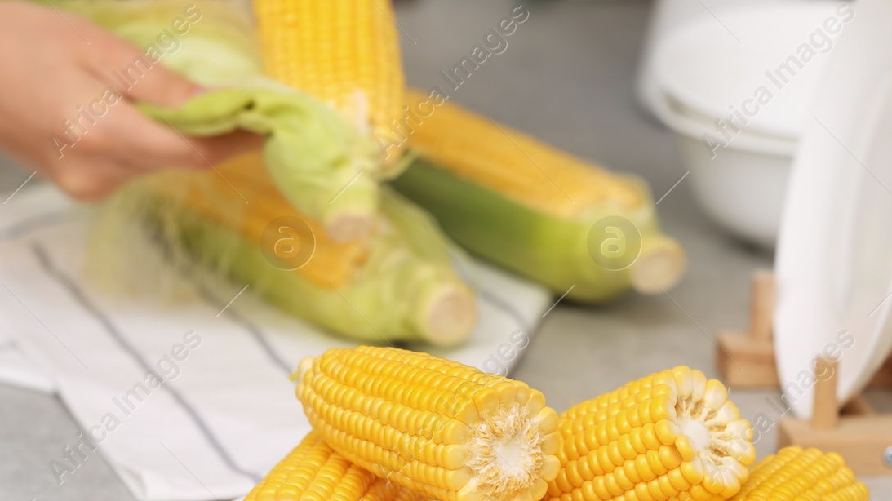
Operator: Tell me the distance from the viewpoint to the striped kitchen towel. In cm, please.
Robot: 95.8 centimeters.
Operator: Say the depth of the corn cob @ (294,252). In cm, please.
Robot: 98.7 centimeters.
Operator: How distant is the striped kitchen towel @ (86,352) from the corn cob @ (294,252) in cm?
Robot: 11.5 centimeters.
